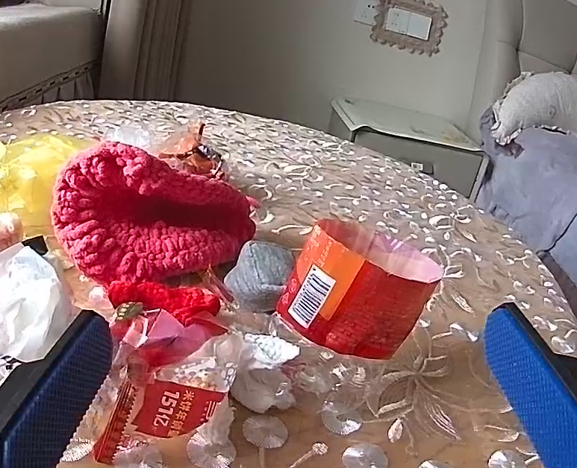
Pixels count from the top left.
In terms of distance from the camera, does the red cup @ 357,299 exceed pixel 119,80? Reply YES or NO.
NO
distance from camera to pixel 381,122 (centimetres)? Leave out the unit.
142.3
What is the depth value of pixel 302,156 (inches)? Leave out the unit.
25.7
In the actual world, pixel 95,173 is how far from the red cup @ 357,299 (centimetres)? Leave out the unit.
18.5
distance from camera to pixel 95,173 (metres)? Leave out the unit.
0.283
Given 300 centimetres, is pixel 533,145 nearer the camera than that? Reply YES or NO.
YES
